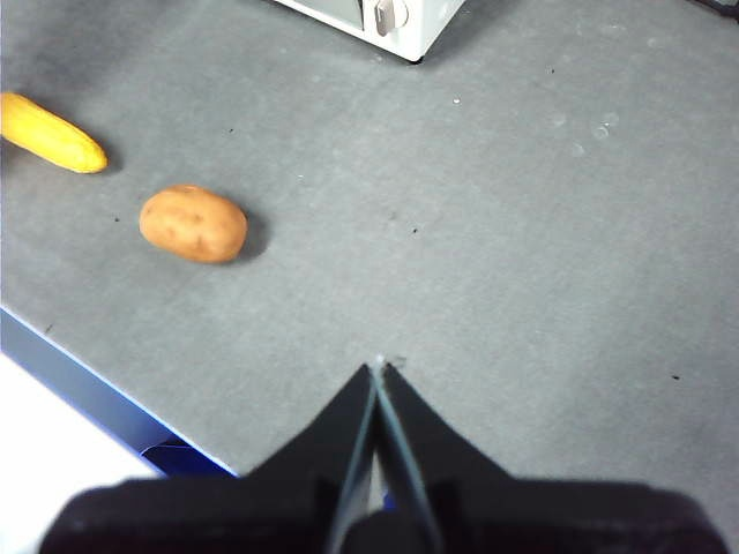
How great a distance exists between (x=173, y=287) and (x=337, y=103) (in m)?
0.25

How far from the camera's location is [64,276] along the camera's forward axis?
466 mm

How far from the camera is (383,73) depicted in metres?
0.55

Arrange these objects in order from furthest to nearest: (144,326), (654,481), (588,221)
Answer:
1. (588,221)
2. (144,326)
3. (654,481)

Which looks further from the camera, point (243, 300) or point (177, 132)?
point (177, 132)

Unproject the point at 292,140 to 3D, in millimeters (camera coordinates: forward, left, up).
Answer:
(521, 86, 135)

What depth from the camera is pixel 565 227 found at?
0.48 metres

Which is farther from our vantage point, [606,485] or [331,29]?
[331,29]

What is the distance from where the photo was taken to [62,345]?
1.448 ft

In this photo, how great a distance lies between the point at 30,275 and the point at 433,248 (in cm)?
36.1

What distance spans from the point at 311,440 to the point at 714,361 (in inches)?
17.56

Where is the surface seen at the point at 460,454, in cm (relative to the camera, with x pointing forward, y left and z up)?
(8.6, -1.3, -3.0)

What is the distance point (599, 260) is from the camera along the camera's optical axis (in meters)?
0.47

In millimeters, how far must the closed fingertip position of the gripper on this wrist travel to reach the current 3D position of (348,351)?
307

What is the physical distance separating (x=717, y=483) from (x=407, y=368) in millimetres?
248

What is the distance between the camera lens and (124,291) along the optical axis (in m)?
0.46

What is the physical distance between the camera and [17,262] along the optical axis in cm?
47.1

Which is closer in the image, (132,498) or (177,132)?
(132,498)

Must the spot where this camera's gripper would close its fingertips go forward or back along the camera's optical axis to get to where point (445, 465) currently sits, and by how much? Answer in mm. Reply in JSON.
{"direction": "back", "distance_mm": 52}

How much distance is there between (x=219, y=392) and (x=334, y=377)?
0.09m

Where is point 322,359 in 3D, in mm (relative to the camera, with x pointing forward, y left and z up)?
(435, 47, -71)

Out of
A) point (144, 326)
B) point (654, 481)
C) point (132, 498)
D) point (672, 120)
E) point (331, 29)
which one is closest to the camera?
point (132, 498)

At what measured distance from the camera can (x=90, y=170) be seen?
48.7cm

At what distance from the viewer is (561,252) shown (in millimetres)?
470

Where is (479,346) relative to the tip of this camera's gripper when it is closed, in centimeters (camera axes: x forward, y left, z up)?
(30.3, -8.5, -3.4)

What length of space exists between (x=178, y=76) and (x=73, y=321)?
275 millimetres

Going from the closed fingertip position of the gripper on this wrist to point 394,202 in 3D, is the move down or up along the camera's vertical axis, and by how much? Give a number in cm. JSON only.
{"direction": "up", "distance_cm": 9.5}
